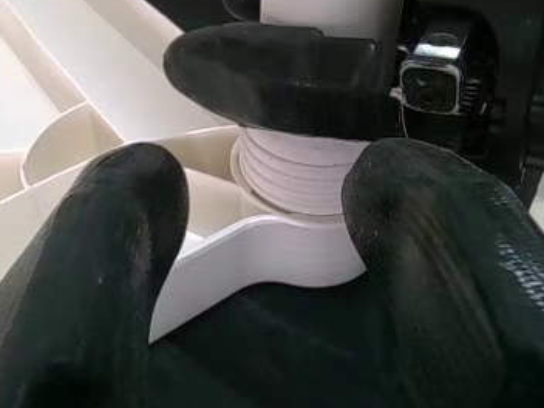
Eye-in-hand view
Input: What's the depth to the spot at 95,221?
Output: About 6.8 centimetres
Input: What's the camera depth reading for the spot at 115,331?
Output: About 6.0 centimetres
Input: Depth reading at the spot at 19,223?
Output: About 14.0 centimetres
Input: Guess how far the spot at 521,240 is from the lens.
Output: About 6.6 centimetres
